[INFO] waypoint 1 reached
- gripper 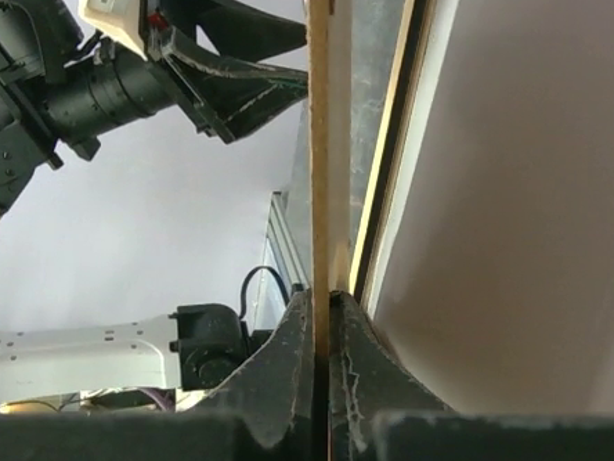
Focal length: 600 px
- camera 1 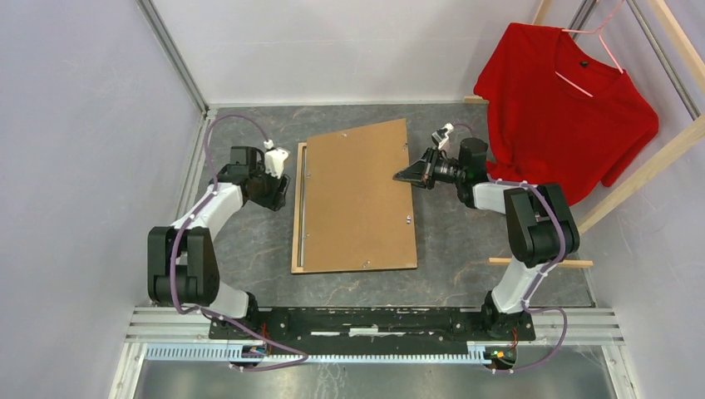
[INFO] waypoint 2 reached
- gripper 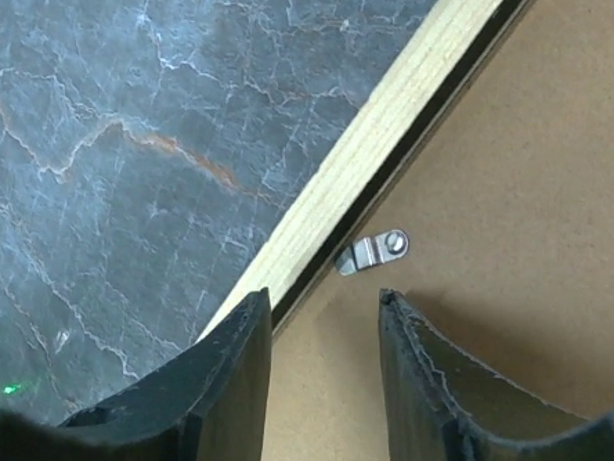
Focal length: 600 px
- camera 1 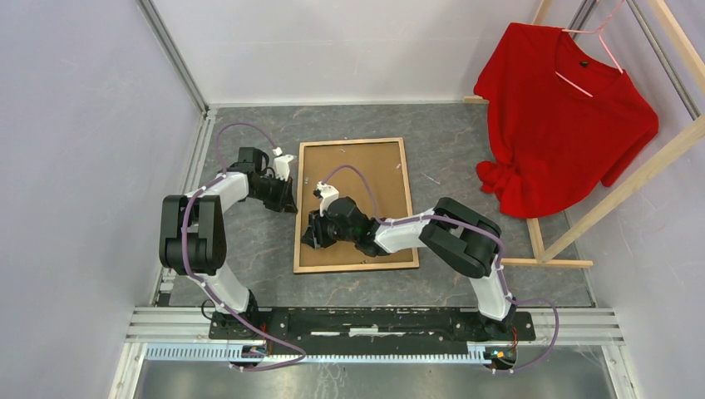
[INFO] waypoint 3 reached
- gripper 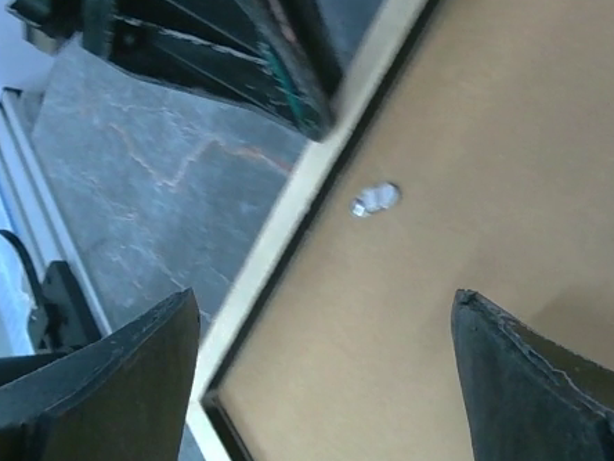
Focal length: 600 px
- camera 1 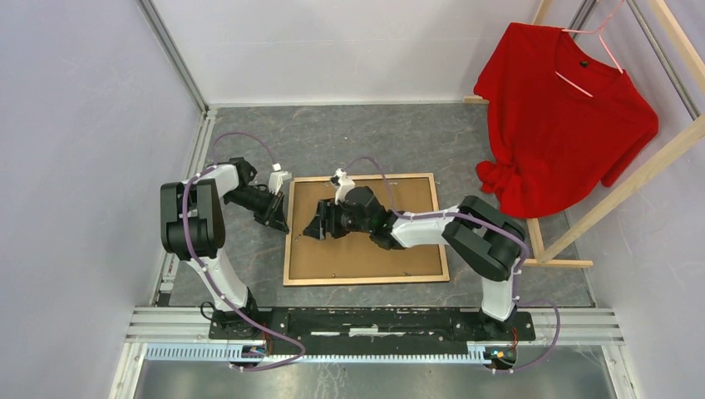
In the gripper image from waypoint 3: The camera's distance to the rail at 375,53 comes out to 205mm.
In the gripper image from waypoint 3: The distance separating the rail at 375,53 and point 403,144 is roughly 33mm.
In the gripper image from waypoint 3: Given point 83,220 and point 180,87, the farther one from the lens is point 83,220.
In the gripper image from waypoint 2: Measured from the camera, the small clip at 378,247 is 158mm away.
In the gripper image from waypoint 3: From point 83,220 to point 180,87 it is 231mm.
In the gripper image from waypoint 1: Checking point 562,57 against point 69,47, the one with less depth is point 562,57.
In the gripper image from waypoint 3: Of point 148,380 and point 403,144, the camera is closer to point 148,380.
